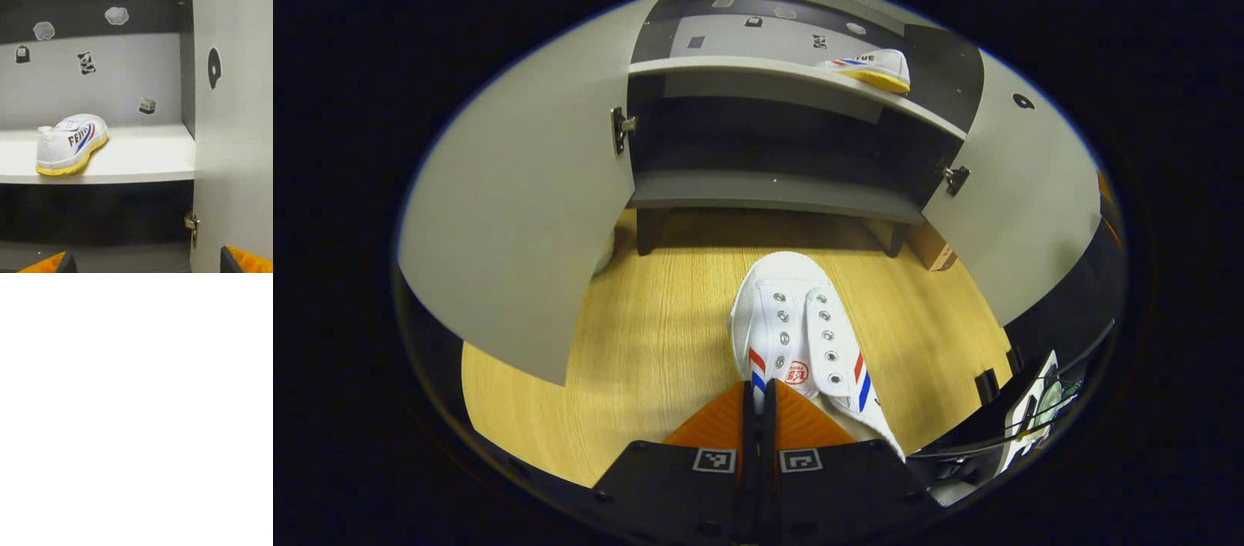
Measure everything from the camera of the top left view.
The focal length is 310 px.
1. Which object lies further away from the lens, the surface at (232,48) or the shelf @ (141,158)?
the shelf @ (141,158)
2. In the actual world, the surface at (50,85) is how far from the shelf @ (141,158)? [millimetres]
roughly 325 mm
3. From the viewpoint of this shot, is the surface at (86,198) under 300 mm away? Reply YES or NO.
NO
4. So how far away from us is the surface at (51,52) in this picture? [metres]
I'd estimate 0.616 m.
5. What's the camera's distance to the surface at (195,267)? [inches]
Close to 16.1 in.
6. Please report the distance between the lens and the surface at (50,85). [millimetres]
About 642 mm from the camera.
